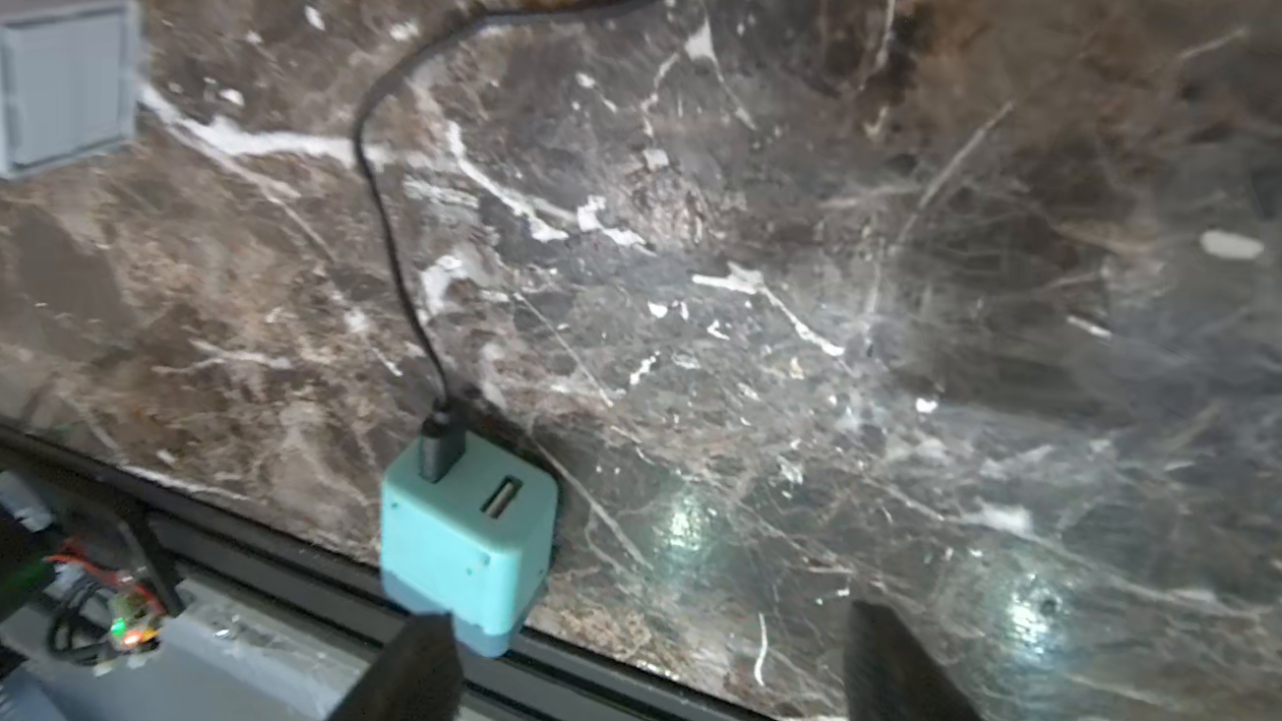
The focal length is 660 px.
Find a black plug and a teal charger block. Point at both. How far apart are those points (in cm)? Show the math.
Black plug: at (440, 441), depth ~ 16.0 cm
Teal charger block: at (466, 544), depth ~ 15.8 cm
Gap across the image ~ 2.4 cm
Depth gap = 16.0 - 15.8 = 0.2 cm
Straight-line distance = sqrt(gap across the image**2 + depth gap**2) = sqrt(2.4**2 + 0.2**2) = 2.4 cm
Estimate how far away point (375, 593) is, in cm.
24.8
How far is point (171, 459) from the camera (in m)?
0.274
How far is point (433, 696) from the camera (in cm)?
8.6
